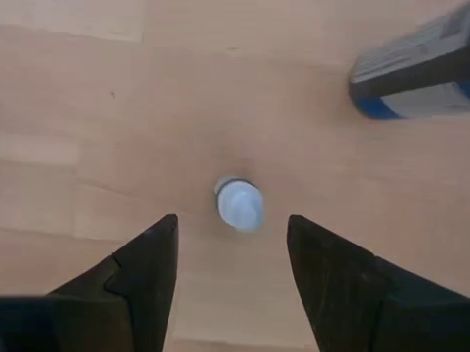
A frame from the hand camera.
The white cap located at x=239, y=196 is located 1.4 centimetres from the end effector's fingertips.
